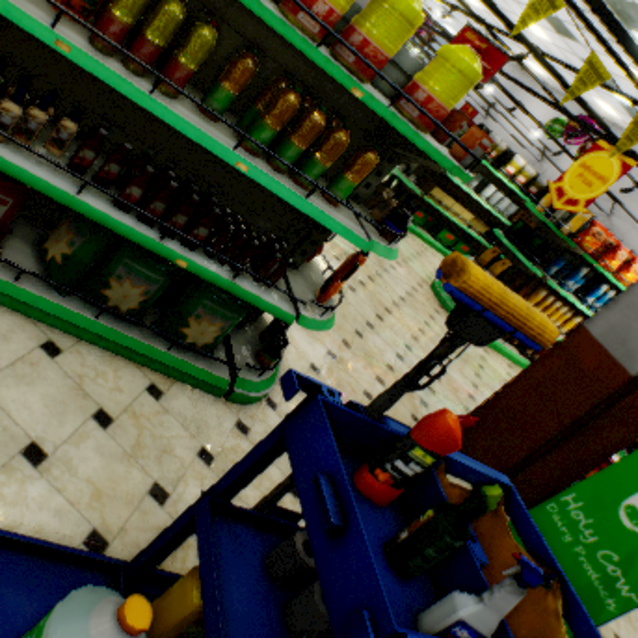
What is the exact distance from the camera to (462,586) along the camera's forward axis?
183cm

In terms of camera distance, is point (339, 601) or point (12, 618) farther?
point (12, 618)

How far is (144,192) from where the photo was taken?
2.76 m

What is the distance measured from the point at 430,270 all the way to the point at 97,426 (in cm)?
858

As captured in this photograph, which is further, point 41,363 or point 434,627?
point 41,363

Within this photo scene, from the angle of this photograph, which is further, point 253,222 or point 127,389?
point 253,222

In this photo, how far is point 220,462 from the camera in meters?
3.31

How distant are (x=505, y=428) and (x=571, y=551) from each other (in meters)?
0.98

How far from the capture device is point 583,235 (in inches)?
356

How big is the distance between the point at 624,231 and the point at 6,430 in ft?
57.5

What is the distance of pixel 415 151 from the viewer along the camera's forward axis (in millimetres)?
3111

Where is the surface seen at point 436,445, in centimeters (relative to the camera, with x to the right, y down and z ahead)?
(32, 35, 185)

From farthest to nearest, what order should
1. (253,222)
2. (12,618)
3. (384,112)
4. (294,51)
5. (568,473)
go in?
(568,473)
(253,222)
(294,51)
(384,112)
(12,618)

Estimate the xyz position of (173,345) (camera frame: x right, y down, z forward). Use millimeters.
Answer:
(-831, 135, 3337)

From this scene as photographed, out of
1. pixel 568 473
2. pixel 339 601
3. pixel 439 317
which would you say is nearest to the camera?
pixel 339 601

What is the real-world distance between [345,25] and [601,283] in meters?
7.69

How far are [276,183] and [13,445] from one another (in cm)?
162

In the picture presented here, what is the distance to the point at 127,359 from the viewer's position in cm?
329

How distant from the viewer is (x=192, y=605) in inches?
79.6

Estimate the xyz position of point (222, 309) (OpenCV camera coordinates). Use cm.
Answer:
(-56, -7, 336)

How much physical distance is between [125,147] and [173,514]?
68.3 inches

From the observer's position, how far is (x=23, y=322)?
2884 millimetres

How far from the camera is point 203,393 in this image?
3.61 meters
